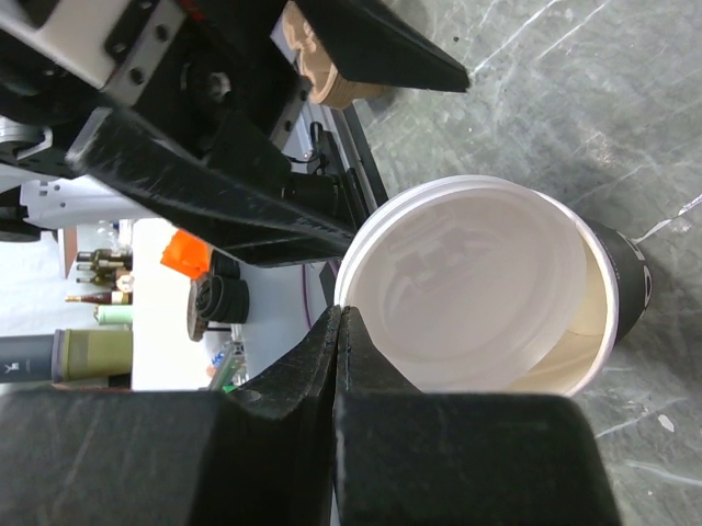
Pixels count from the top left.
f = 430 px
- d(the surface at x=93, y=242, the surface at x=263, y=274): 2.352 m
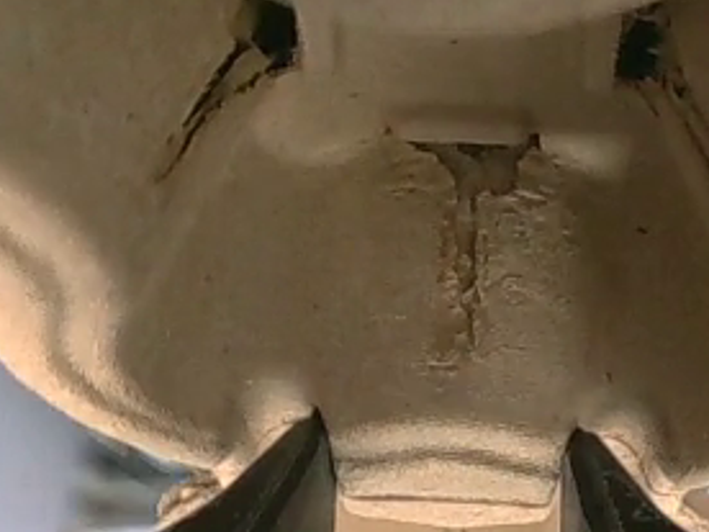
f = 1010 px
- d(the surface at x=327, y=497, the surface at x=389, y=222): 0.038 m
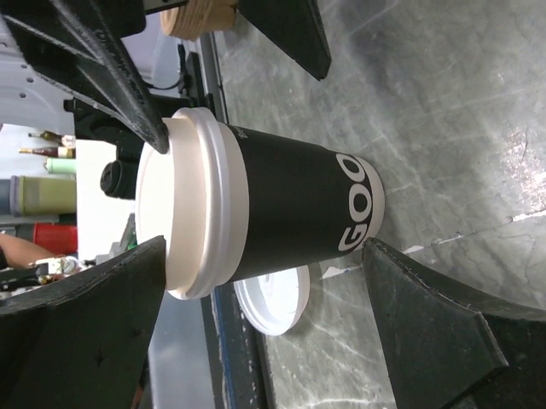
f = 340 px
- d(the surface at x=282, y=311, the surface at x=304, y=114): 0.158 m
